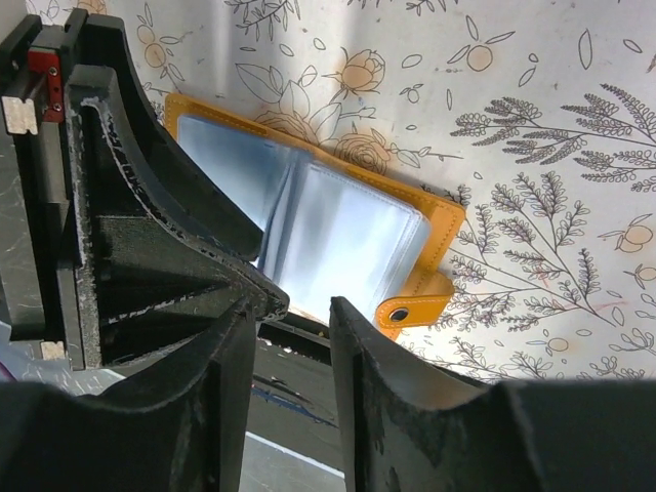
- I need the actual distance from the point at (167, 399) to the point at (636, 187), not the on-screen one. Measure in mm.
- 193mm
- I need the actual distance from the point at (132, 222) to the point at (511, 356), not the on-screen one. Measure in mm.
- 208mm
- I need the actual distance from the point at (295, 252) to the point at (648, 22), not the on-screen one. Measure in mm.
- 171mm
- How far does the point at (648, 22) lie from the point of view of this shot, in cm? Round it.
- 16cm
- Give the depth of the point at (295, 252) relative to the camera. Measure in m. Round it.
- 0.24m
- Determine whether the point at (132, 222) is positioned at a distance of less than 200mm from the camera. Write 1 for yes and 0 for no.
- 1
